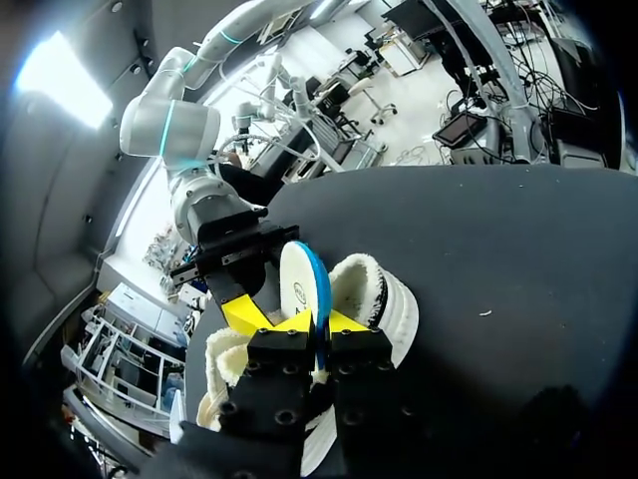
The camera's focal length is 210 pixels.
If you measured straight from pixel (296, 349) to pixel (337, 169) with a ruler, what would you get? Answer: 1.532 m
Can you tell how far pixel (353, 266) is from the camera? Answer: 0.138 m
So is pixel (369, 322) further from the camera than 0.075 m, would you say? Yes or no? Answer: Yes
What depth does the camera see pixel (348, 204) at? Answer: 0.289 m
the depth at pixel (245, 230)? Answer: 0.192 m
is pixel (296, 349) closer than 0.05 m to the camera
Yes or no? Answer: No
Work out how far pixel (337, 169) is from the camera's viewpoint. Answer: 1.504 m
